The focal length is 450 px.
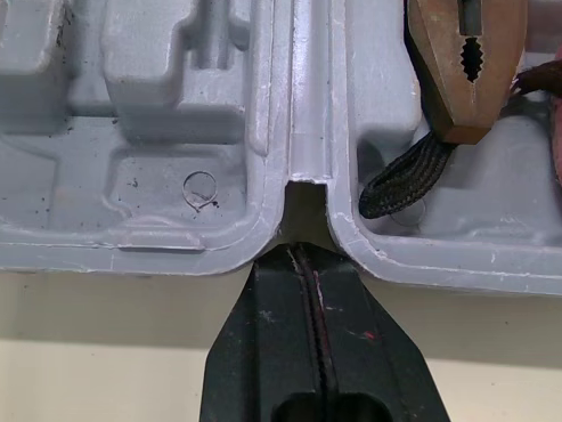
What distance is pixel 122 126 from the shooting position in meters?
0.101

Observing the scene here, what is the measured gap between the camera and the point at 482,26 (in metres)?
0.100

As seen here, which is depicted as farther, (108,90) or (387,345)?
(108,90)

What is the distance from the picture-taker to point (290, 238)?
0.310 ft

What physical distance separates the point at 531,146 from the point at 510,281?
0.143 ft

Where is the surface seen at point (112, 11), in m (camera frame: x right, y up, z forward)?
(-0.037, 0.044, 0.098)

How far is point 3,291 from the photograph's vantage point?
99 mm

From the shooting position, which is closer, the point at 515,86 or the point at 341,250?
the point at 341,250

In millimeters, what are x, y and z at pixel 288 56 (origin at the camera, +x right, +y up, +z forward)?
(2, 32, 93)

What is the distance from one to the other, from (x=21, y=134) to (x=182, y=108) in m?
0.041

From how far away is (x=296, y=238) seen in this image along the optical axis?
3.72 inches

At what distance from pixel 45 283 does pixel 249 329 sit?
0.059 m

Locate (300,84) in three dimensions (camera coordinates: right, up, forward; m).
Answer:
(0.004, 0.025, 0.091)

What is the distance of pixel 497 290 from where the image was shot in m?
0.081

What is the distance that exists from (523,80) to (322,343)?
0.083m

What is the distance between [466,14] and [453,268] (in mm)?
58

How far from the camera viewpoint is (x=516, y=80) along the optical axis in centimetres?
10.8

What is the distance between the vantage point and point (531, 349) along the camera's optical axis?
0.101 m

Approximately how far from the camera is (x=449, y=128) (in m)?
0.096

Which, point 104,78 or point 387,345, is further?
point 104,78

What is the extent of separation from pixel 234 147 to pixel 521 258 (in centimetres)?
6.2
